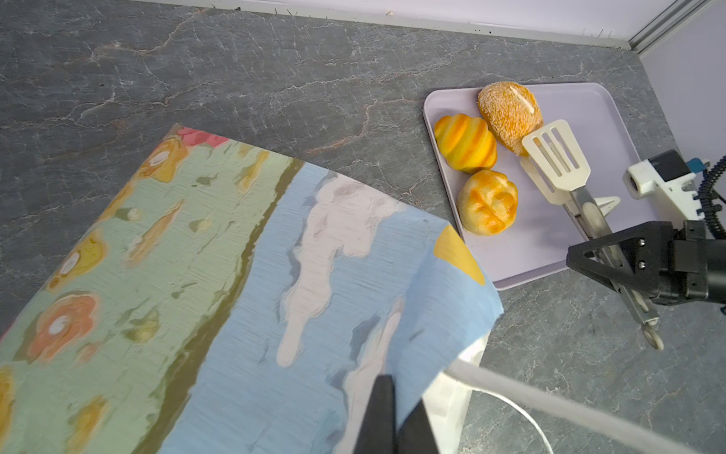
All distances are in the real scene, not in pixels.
<question>how far apart the point at (199, 30) and the point at (543, 382)</question>
<answer>581 mm</answer>
<question>How far does the point at (559, 425) sit from the point at (583, 2)?</question>
<answer>637 mm</answer>
<question>Based on this photo, what's the distance between the point at (576, 444) and the point at (580, 301)?</question>
<answer>162 mm</answer>
